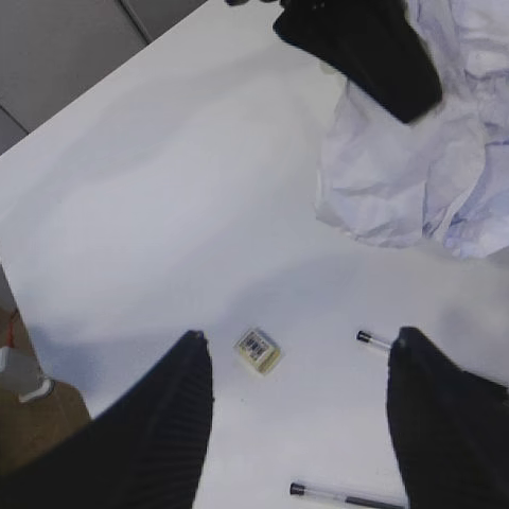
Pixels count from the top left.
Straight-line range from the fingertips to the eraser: 0.321m.
